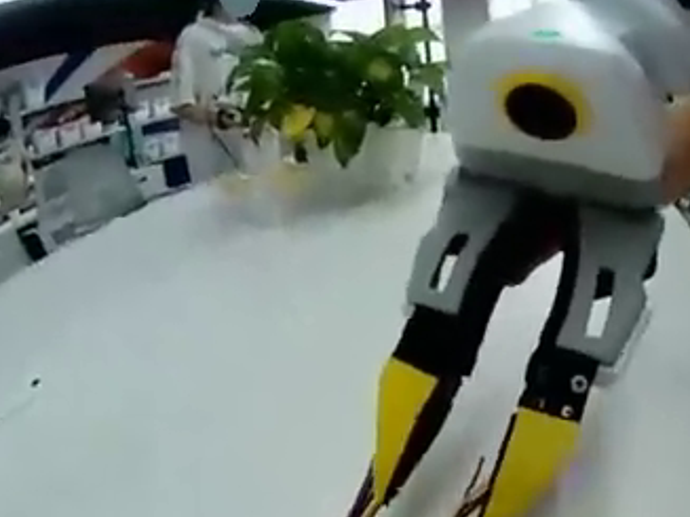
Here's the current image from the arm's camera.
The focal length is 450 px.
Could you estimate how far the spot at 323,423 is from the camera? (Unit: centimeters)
Depth: 24.0 centimeters.
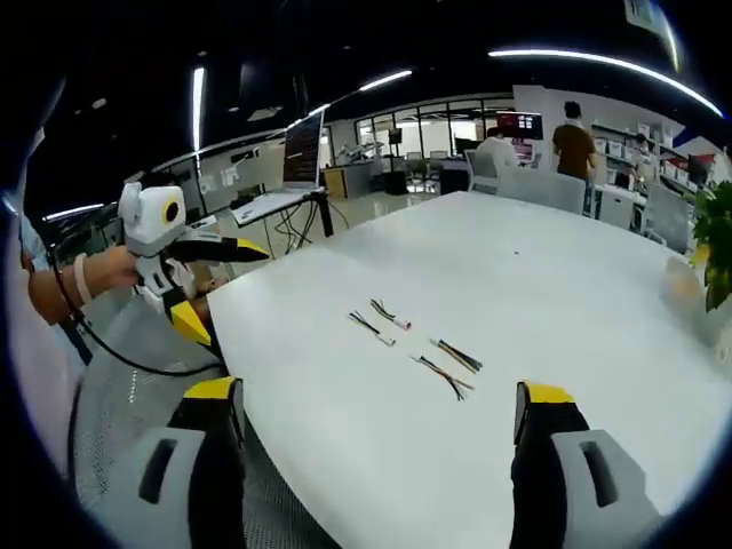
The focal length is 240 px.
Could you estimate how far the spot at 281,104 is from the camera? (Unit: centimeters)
Depth: 402.5 centimeters.
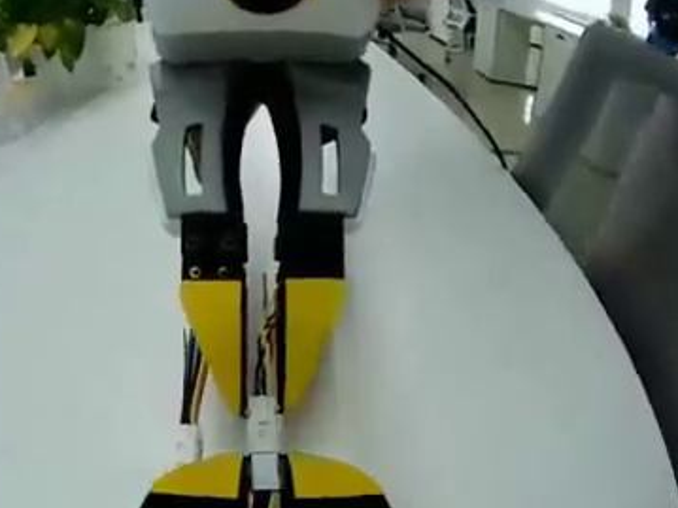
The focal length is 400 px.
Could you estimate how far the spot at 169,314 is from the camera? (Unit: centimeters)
Depth: 21.0 centimeters.
